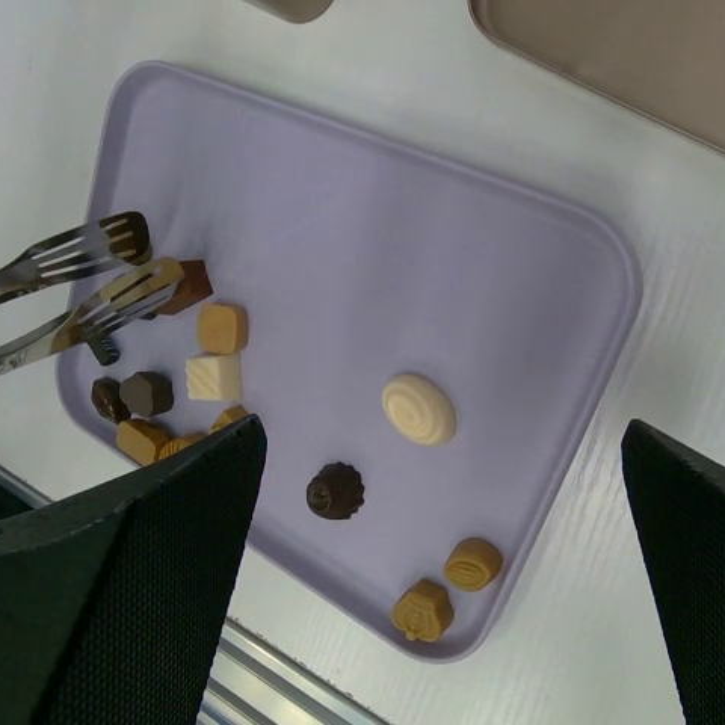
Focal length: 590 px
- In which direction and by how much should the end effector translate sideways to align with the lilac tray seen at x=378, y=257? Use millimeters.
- 33 millimeters left
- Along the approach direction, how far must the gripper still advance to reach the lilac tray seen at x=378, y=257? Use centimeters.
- 13.7 centimeters
